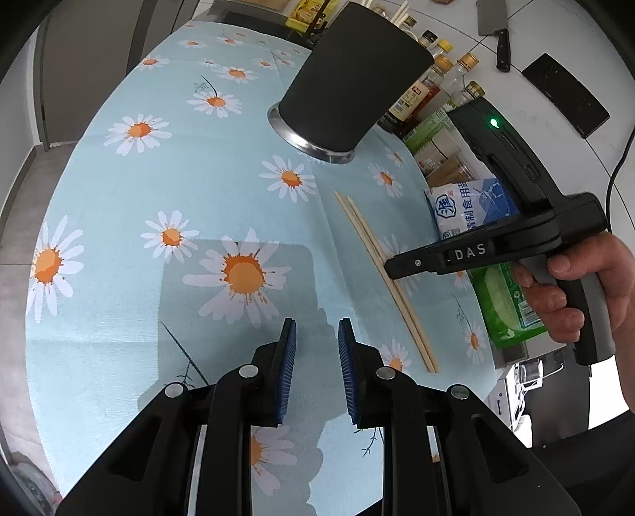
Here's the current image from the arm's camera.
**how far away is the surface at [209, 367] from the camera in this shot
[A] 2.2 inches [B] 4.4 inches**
[B]

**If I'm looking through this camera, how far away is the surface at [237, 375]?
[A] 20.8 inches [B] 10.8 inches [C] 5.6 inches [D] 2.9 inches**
[D]

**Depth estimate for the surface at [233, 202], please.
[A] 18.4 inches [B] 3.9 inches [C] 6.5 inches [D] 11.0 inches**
[C]

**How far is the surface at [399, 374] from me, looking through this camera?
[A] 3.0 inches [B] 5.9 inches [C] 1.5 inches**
[A]

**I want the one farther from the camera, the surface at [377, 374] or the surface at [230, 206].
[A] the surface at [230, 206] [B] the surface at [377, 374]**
[A]

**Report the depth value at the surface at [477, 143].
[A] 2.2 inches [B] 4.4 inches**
[B]

